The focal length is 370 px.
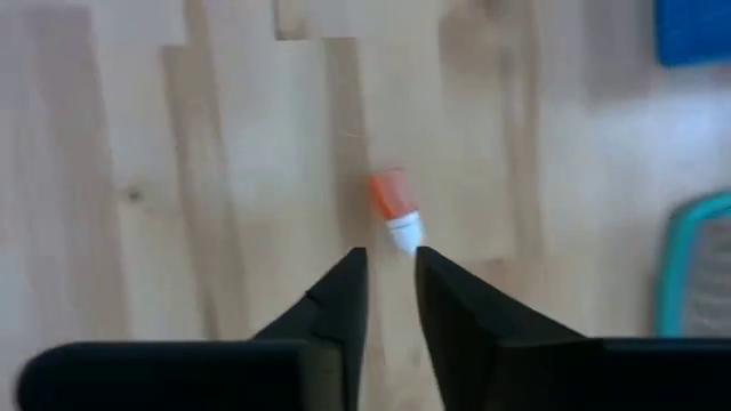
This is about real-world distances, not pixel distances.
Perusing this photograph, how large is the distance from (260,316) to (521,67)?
0.657 ft

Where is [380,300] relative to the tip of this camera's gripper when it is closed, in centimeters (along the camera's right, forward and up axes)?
(-0.1, 9.8, -3.6)

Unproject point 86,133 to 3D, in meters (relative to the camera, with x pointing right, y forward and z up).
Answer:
(-0.138, 0.183, 0.035)

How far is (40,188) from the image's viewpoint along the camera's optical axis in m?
0.182

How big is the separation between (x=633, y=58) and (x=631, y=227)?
101 mm

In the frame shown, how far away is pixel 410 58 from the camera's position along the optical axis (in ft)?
0.661

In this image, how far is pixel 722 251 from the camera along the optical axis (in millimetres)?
208

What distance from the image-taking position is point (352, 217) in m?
0.203

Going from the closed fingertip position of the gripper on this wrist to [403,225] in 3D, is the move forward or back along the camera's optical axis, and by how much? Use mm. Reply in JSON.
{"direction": "forward", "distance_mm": 83}

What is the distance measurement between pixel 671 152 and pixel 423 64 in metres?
0.165

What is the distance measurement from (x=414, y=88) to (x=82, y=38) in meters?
0.167

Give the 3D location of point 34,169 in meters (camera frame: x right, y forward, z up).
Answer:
(-0.162, 0.181, 0.017)

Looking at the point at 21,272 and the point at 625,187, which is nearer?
the point at 21,272

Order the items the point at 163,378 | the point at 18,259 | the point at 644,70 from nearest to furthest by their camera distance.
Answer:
the point at 163,378
the point at 18,259
the point at 644,70

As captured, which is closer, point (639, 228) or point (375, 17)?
point (375, 17)

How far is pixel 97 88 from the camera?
18.2cm

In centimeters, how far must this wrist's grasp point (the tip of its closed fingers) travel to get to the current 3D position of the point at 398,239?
9.0

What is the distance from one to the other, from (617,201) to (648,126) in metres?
0.050

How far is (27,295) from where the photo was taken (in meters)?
0.184

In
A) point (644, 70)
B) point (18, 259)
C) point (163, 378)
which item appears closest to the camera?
point (163, 378)

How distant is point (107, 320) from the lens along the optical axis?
0.189 meters

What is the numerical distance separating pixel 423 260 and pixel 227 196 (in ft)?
0.432

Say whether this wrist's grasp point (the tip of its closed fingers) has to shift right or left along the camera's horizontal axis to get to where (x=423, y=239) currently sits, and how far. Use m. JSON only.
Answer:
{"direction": "right", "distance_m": 0.023}

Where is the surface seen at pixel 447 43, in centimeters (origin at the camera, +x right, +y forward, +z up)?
(4.6, 20.4, 8.8)

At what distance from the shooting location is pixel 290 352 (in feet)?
0.117

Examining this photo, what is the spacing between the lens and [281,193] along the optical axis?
197 millimetres

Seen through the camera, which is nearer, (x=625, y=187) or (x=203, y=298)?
(x=203, y=298)
